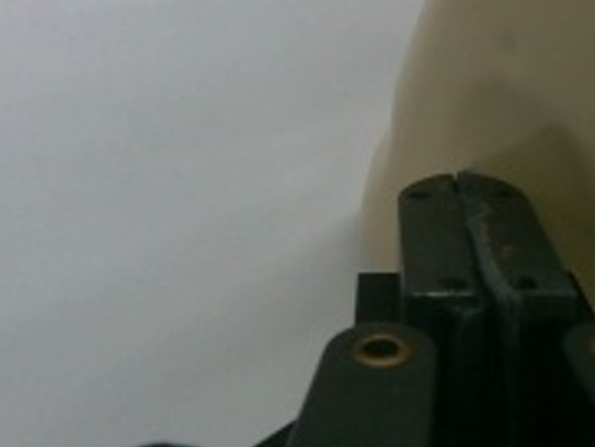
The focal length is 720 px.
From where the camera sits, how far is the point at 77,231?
161 mm

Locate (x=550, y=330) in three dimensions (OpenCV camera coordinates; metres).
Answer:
(0.027, 0.012, 0.075)

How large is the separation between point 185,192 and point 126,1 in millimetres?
66

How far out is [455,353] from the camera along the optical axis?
7.7cm

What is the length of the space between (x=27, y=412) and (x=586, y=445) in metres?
0.11

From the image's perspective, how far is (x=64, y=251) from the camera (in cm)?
15.9

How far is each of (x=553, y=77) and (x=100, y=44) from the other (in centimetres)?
13.9

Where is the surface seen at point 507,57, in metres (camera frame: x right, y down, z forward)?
(0.027, -0.021, 0.088)

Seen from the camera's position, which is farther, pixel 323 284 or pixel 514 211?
pixel 323 284

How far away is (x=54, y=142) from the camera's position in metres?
0.17

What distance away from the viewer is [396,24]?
21.1 cm

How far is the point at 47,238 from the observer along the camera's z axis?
0.16 meters

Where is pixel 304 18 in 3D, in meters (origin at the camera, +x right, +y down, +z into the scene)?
(0.002, -0.060, 0.207)

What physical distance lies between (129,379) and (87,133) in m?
0.06

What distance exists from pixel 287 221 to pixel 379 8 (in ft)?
0.28

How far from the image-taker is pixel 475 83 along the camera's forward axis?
0.10m

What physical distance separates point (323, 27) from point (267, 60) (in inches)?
0.87

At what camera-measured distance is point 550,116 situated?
86 mm

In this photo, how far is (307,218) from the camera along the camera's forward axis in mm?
170

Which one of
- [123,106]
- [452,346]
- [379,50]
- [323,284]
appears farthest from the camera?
[379,50]

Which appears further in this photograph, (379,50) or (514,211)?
(379,50)

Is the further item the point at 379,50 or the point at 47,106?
the point at 379,50

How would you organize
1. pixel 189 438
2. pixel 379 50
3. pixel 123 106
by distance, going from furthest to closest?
pixel 379 50 > pixel 123 106 > pixel 189 438
